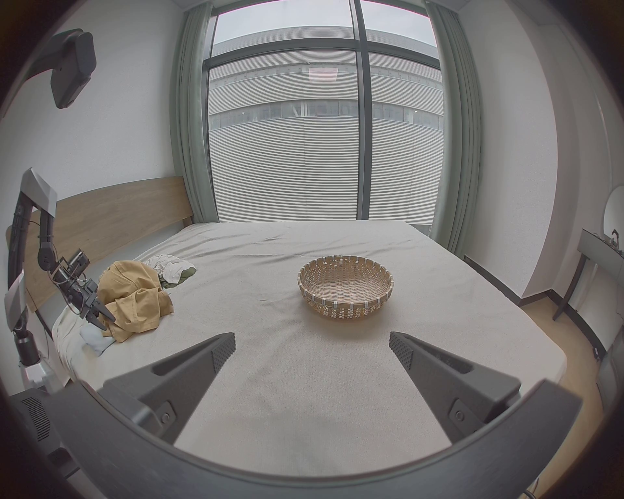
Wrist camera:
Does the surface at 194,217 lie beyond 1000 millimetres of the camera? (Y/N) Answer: Y
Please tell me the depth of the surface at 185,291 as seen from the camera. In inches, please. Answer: It's about 20.9 inches away.
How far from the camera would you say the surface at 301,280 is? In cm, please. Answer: It's 48.6 centimetres away.
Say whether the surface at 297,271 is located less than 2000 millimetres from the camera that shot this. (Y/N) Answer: Y
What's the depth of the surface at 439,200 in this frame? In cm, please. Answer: It's roughly 120.2 centimetres from the lens.
